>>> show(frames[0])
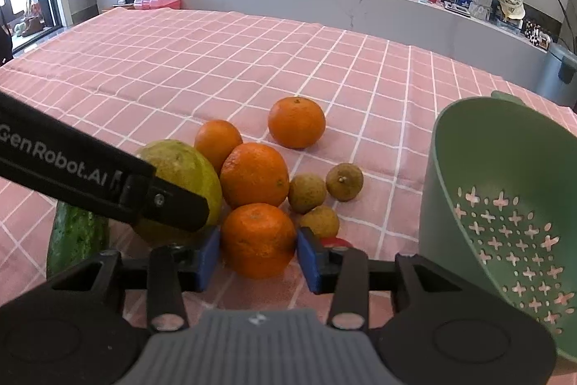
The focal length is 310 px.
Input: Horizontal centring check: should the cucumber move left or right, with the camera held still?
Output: Right.
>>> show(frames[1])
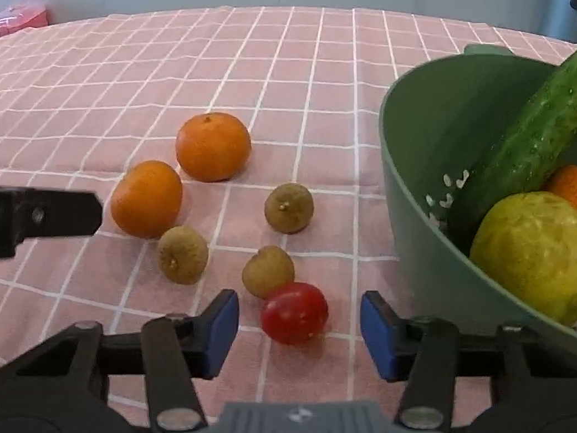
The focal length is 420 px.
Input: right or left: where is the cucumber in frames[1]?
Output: Right.
